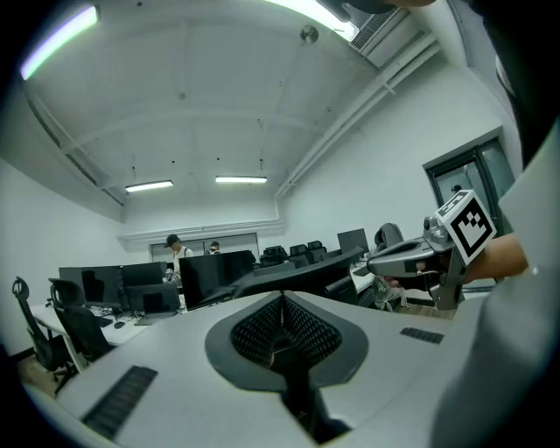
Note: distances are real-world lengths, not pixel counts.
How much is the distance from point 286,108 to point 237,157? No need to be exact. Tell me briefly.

The distance from point 286,108 to point 237,157 is 1.6 m.

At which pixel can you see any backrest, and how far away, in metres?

298,250, 2.3 m

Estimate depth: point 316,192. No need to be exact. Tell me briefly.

In camera coordinates, point 316,192 has a depth of 3.2 m.

